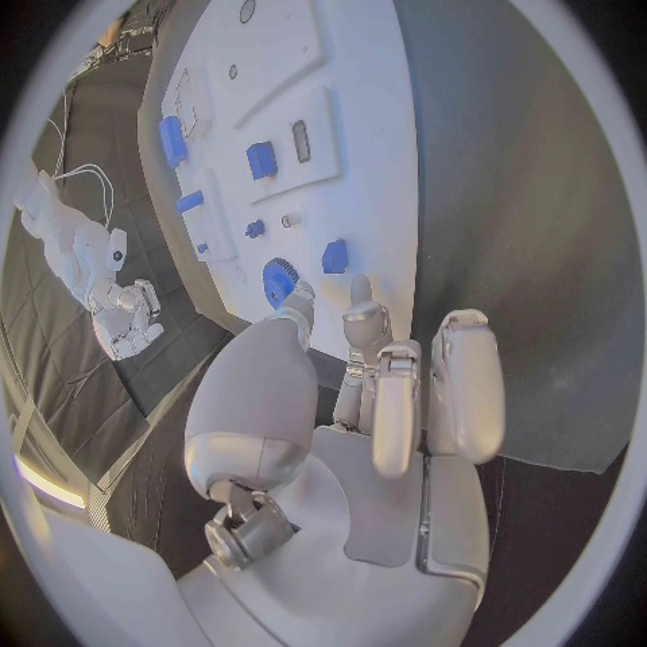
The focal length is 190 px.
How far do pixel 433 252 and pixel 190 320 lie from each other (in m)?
1.400

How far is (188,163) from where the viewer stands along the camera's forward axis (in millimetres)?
200

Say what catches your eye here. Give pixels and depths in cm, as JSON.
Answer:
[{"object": "gear", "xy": [279, 283], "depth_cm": 19.0}]

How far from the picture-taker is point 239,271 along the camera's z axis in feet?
0.864

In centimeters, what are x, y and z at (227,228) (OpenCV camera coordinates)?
(-13.7, -10.8, 21.6)

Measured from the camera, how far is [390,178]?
0.098 m

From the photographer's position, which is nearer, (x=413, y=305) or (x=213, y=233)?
(x=413, y=305)

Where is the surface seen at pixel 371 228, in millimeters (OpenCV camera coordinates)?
(33, -57, 122)

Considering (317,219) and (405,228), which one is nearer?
(405,228)

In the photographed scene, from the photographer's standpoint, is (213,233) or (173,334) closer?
(213,233)

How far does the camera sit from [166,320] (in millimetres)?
902

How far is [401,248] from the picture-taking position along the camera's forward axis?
0.117 metres

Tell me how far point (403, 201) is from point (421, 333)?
87 mm

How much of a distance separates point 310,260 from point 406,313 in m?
0.096

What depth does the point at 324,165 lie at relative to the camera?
0.356ft

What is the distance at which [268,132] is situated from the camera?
0.373 ft

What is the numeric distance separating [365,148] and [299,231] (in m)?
0.085

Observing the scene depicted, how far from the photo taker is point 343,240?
0.139 metres
